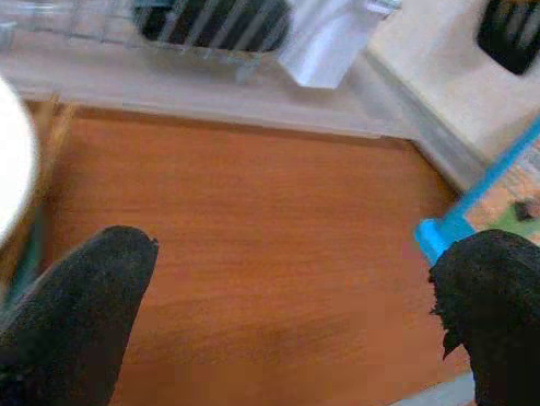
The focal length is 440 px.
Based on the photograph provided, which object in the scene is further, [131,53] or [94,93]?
[131,53]

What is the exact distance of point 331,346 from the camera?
23.6 cm

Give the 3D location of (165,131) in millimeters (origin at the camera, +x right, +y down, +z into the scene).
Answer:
(-72, -49, 298)

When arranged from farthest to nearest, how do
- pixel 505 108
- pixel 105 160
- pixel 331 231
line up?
1. pixel 505 108
2. pixel 331 231
3. pixel 105 160

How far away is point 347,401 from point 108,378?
16.9 centimetres

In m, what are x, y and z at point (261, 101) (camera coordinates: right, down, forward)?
(-0.008, -0.086, 0.370)

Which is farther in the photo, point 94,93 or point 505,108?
point 505,108

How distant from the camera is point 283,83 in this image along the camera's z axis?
408 millimetres

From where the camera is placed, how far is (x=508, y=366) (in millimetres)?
74

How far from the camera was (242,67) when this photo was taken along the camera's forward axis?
392 millimetres

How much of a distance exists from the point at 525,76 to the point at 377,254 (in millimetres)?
254

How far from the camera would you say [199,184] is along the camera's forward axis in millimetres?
275

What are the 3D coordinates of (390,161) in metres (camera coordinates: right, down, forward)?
(0.115, -0.040, 0.421)

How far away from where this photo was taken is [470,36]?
1.513 feet

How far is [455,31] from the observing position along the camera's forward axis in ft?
1.56

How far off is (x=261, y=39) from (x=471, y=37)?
23.6 cm

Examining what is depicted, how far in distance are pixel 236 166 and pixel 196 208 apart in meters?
0.06

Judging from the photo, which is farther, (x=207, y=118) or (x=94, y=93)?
(x=207, y=118)

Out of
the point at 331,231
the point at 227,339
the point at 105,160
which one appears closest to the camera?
the point at 227,339

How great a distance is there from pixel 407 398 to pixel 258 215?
0.14m

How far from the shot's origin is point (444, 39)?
487 millimetres

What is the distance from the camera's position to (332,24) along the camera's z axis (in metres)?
0.37

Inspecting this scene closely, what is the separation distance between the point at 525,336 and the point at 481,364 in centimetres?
1.4
